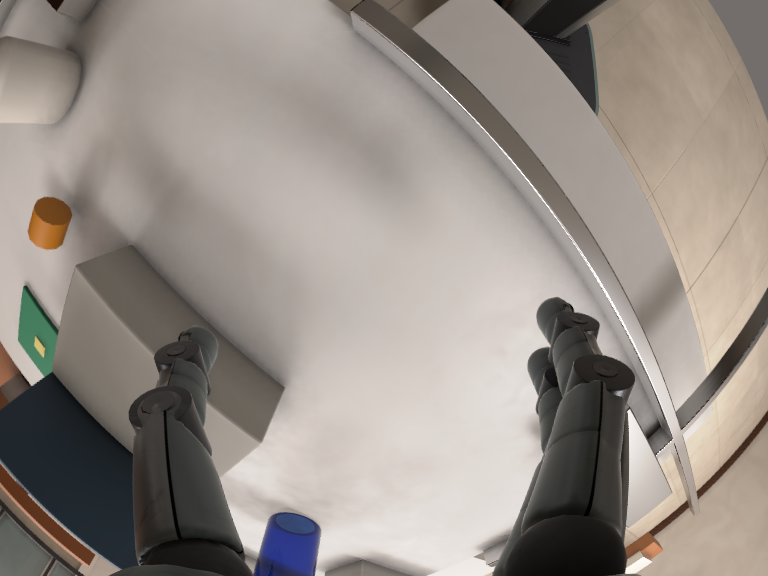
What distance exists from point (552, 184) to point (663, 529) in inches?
172.68

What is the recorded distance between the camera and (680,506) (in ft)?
6.358

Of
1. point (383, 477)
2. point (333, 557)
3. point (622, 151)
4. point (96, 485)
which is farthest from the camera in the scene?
point (622, 151)

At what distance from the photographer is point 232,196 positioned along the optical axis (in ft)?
0.603

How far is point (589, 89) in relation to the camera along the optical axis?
27.51 inches

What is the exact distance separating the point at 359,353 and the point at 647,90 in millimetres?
1569

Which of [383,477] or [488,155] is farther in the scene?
[383,477]

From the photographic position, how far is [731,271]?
112.5 cm

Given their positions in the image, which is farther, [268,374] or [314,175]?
[268,374]

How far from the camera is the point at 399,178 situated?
18.2 centimetres

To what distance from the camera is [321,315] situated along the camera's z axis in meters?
0.209

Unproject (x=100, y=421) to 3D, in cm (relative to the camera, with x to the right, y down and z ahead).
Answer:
(-22.2, 10.4, 17.3)

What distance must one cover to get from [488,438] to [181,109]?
33.7cm

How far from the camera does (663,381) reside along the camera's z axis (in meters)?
0.204

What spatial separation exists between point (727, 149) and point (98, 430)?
7.583 ft

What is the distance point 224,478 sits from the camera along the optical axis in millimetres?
266

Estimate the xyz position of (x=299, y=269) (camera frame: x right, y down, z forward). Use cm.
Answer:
(-5.2, -1.1, 19.9)

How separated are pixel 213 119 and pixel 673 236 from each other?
1.701m

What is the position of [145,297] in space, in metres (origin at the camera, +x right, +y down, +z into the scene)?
(-0.154, 0.006, 0.173)

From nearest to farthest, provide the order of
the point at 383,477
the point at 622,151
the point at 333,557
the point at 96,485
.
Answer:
the point at 96,485
the point at 383,477
the point at 333,557
the point at 622,151

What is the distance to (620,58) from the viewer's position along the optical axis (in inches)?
33.37

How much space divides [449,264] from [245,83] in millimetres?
171

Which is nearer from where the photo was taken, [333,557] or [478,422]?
[478,422]
